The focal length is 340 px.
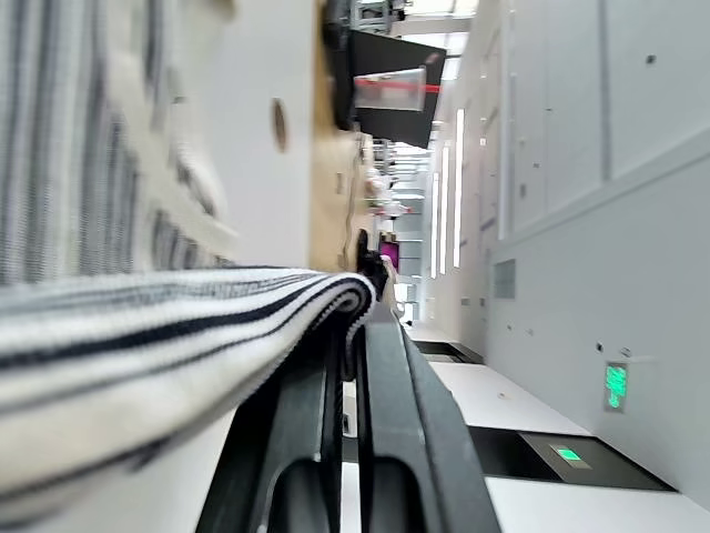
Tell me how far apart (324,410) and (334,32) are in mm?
603

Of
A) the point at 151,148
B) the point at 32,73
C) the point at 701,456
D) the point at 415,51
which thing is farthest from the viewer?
the point at 701,456

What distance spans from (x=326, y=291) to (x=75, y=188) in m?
0.112

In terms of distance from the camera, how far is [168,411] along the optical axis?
0.245 feet

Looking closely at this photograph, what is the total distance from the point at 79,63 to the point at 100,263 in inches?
2.86

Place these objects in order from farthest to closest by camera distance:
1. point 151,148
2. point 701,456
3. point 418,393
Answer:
point 701,456
point 151,148
point 418,393

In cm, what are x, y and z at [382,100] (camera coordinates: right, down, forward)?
(6.6, -41.7, 75.4)

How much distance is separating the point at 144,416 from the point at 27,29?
13.0 cm

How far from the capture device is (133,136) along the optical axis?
0.147 metres

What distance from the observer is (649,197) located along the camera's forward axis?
2011 millimetres

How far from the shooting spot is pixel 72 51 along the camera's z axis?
11.7 centimetres

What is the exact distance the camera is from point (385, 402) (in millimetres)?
61

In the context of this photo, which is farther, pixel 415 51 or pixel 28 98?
pixel 415 51

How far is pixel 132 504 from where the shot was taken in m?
0.153

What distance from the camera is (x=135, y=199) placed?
149mm

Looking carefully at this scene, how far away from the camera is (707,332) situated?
163.7 cm

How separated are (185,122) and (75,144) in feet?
0.242

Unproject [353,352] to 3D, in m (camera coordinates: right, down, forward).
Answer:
(0.000, 0.014, 0.073)

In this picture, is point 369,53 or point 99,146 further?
point 369,53

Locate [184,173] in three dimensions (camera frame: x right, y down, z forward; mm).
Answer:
(-92, -62, 184)

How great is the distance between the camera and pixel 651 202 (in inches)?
78.77

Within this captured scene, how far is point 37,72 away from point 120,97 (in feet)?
0.105

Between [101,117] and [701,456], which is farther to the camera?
[701,456]
